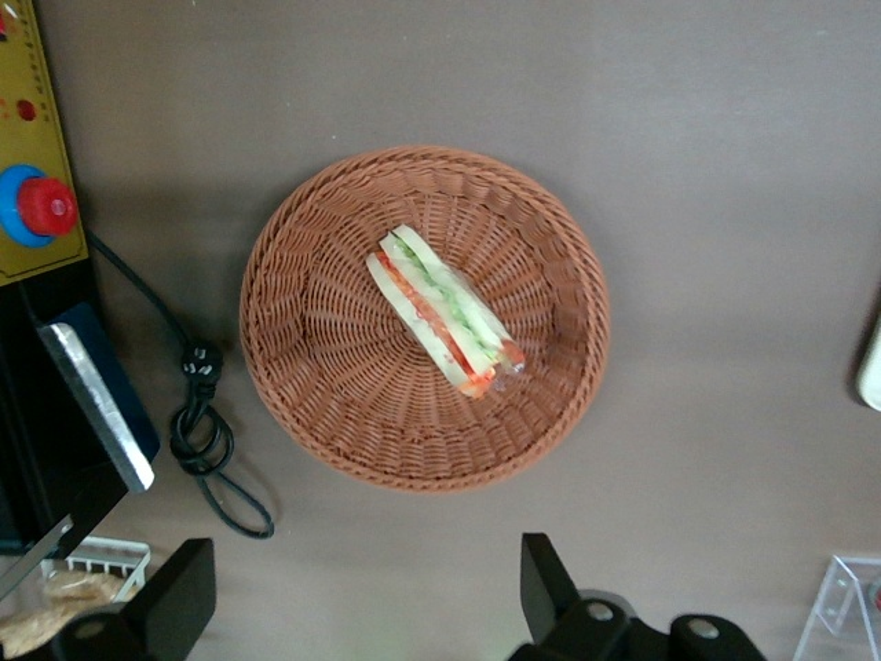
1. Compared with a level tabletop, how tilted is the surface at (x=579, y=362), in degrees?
approximately 59°
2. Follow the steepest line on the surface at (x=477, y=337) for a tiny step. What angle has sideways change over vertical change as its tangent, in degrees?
approximately 42°
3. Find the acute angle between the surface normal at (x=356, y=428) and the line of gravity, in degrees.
approximately 56°
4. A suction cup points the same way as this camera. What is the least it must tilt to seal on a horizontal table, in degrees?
approximately 20°
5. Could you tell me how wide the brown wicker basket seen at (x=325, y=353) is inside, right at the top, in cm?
approximately 27.0 cm
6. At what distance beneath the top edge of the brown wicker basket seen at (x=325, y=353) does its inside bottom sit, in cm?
approximately 4.3 cm
